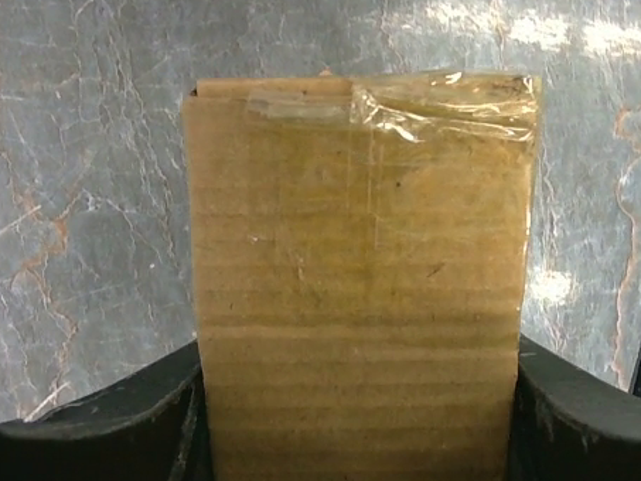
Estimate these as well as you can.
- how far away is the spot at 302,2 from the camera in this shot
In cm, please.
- 24.6 cm.
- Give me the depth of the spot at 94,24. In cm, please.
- 25.1 cm.
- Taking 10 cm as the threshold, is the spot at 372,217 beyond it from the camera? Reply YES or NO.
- NO.
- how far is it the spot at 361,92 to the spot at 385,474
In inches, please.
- 2.4 in.
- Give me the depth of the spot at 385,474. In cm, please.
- 9.2 cm.
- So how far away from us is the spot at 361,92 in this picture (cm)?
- 8.2 cm.
